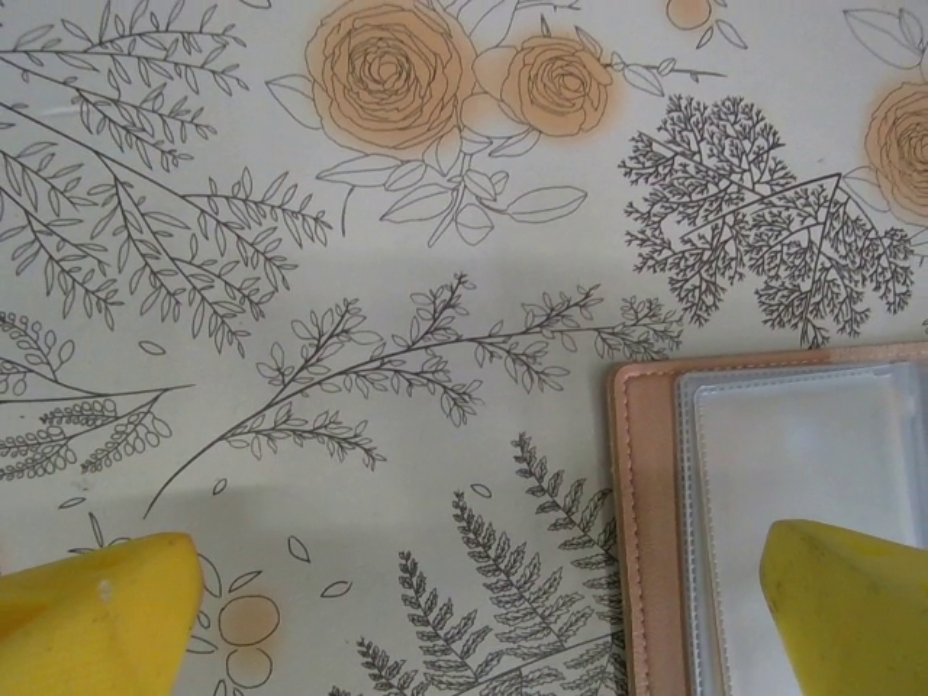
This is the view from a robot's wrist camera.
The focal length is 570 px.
hmm, the card holder near (819, 442)... left of my hand or right? -> right
After a 0.02 metres push forward along its pointing axis, is the end effector still shy of the card holder near (819, 442)? Return a boolean. -> True
